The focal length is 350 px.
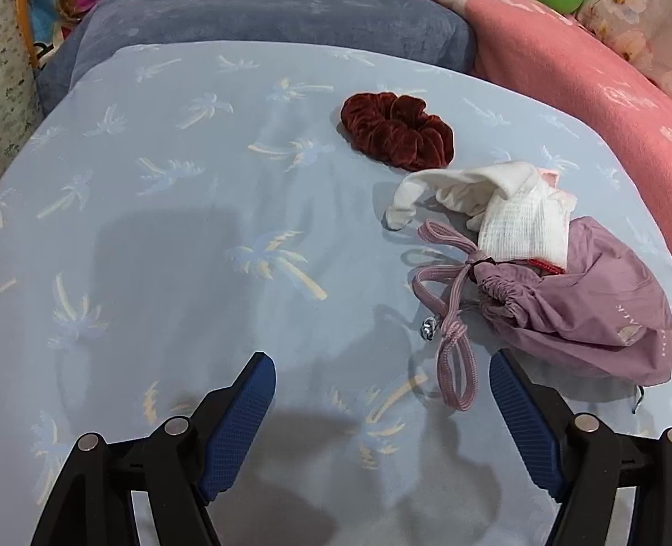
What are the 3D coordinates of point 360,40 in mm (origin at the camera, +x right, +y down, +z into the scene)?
(28, -373, 464)

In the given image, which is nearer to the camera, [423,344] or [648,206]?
[423,344]

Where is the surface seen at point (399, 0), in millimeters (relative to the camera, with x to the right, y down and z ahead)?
(104, -535, 514)

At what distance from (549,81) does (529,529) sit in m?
0.595

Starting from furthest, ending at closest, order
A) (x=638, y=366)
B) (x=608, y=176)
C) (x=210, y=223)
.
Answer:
(x=608, y=176) > (x=210, y=223) > (x=638, y=366)

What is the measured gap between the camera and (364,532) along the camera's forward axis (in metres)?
0.117

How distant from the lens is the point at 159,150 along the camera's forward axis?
0.213 m

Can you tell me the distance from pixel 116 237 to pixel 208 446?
155 mm

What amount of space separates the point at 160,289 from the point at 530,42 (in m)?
0.634

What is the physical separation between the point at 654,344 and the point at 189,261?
0.818ft

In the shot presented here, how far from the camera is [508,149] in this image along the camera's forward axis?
0.264m

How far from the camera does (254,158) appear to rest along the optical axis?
216 mm

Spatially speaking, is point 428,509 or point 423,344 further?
point 423,344

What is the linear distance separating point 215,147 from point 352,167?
96 millimetres

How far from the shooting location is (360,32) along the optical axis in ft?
1.493

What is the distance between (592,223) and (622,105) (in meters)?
0.345

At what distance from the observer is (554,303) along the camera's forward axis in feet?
0.434

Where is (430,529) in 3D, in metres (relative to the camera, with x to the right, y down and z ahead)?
(0.037, 0.115, 0.118)

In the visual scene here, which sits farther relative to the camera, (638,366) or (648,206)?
(648,206)

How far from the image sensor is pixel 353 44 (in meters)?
0.464

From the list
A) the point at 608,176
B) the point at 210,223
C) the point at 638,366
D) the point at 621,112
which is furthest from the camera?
the point at 621,112

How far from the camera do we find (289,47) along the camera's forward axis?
1.027 feet

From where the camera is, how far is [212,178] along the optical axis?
203 mm
